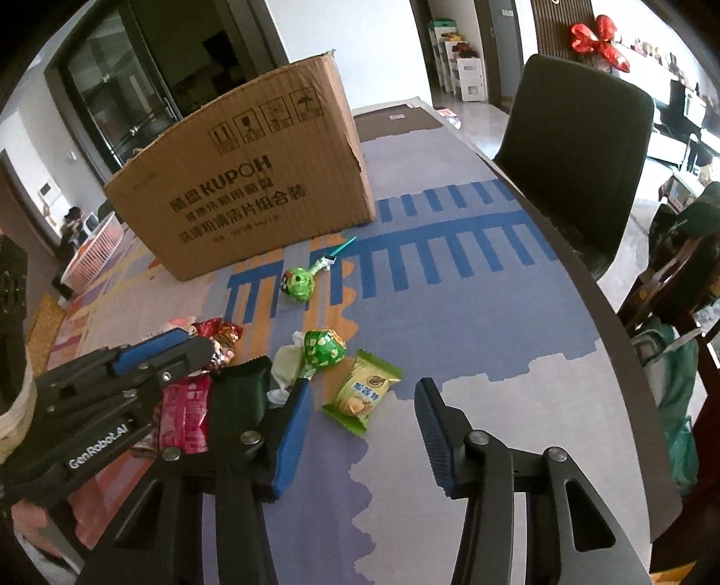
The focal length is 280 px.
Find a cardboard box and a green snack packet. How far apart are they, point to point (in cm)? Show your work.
Cardboard box: pixel (263, 169), depth ≈ 17.7 cm
Green snack packet: pixel (371, 376), depth ≈ 14.6 cm
Gap in the image plane ≈ 16.0 cm
Depth gap = 17.7 - 14.6 = 3.1 cm
Straight-line distance = sqrt(gap in the image plane^2 + depth gap^2) = sqrt(16.0^2 + 3.1^2) = 16.3 cm
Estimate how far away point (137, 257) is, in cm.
38.2
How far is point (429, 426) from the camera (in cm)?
9.2
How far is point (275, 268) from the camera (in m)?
0.235
